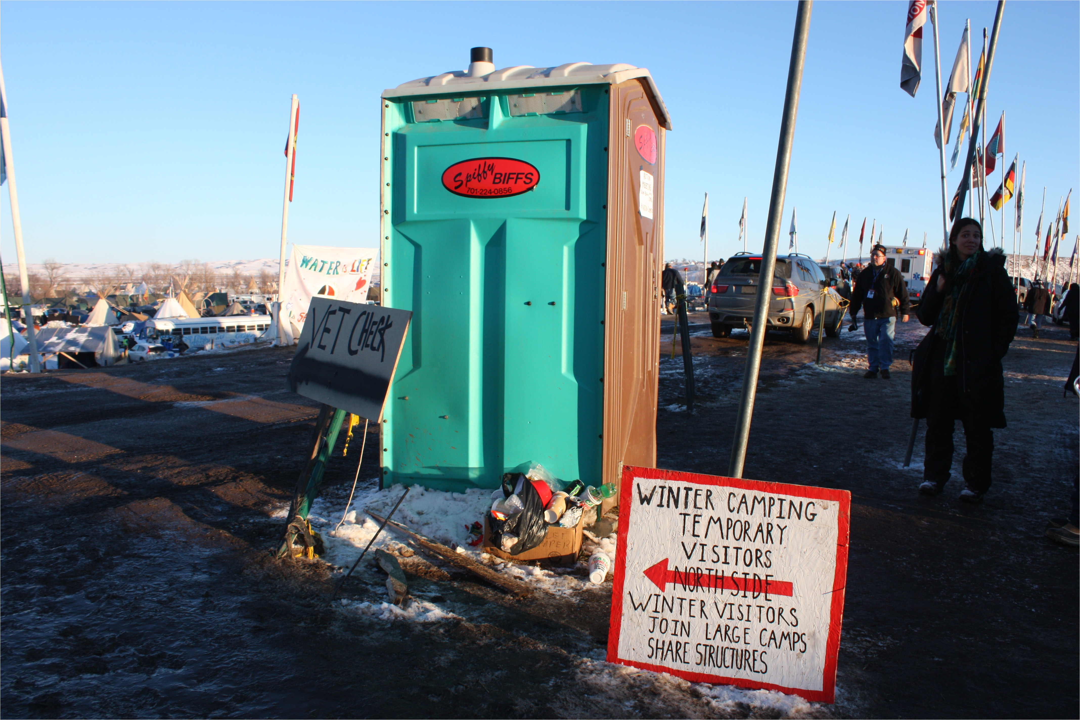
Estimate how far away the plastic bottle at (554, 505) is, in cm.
371.1
